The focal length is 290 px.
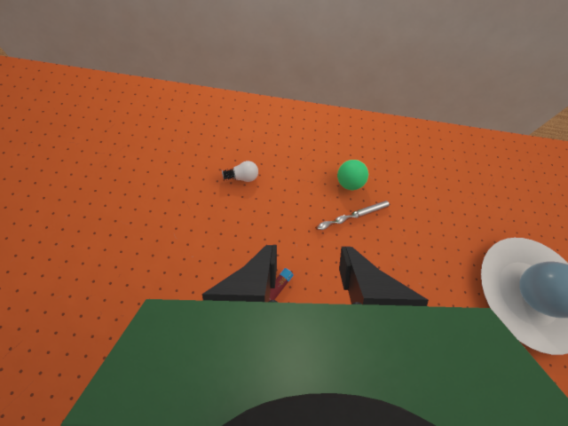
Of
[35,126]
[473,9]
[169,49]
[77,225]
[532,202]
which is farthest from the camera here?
[169,49]

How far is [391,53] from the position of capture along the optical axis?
0.720m

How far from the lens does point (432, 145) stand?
474 mm

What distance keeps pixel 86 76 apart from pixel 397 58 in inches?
26.74

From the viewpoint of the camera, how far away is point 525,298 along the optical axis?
0.359m

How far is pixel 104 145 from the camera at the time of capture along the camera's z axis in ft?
1.349

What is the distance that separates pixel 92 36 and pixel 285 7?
1.686ft

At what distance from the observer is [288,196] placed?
0.409 metres

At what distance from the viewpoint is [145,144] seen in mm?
419

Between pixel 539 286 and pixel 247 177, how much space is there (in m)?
0.377

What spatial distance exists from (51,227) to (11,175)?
0.326 ft

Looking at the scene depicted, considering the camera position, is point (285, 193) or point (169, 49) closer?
point (285, 193)

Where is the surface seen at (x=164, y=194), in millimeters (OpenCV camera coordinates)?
(-161, -25, 390)

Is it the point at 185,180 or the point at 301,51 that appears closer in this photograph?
the point at 185,180

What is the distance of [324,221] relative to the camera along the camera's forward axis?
399 mm

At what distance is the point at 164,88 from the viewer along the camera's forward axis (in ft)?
1.522

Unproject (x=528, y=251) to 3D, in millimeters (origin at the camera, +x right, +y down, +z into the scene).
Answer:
(338, 53, 400)
